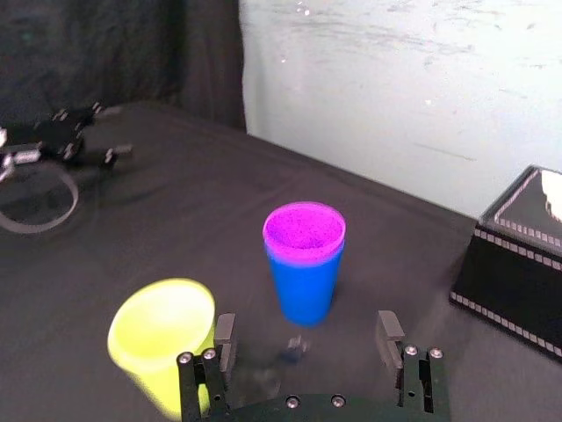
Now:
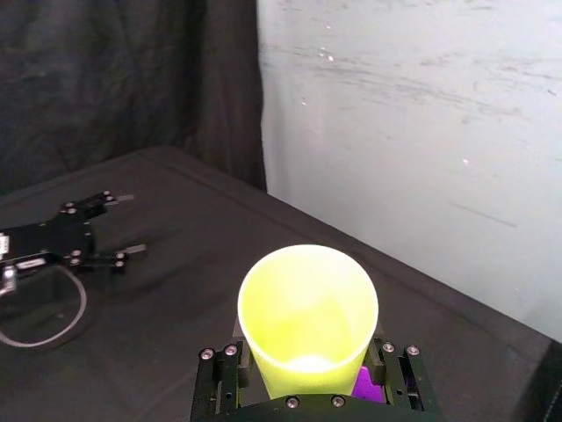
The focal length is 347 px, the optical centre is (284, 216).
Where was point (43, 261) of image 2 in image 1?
[38, 153]
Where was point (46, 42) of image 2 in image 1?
out of view
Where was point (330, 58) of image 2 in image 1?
[306, 12]
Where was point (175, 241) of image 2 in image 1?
[159, 167]
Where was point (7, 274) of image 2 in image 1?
[6, 162]
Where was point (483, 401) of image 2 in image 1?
[425, 263]
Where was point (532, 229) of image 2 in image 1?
[487, 160]
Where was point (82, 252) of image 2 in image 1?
[74, 146]
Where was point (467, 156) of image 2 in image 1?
[430, 97]
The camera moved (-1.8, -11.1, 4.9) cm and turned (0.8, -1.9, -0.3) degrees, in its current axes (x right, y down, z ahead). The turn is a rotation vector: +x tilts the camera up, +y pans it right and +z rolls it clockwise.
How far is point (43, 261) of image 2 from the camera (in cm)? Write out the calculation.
Match in image 1: (38, 153)
Lens distortion: small
Corrected for the turn = (38, 153) rotated by (-0.8, 1.9, 0.3) degrees = (56, 158)
Parallax in y = 158 - 261 = -103 px
Pixels from centre = 158 - 216 = -58 px
Depth = (focal length * move down - pixels from centre * move ahead) / parallax = (347 * (-11.1) - (-58) * 4.9) / (-103) = (-3851.7 - (-284.2)) / (-103) = -3567.5 / (-103) = 34.6 cm
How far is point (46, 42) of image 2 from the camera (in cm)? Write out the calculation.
Match in image 1: out of view, so can't triangulate
Estimated depth ~ 61.6 cm
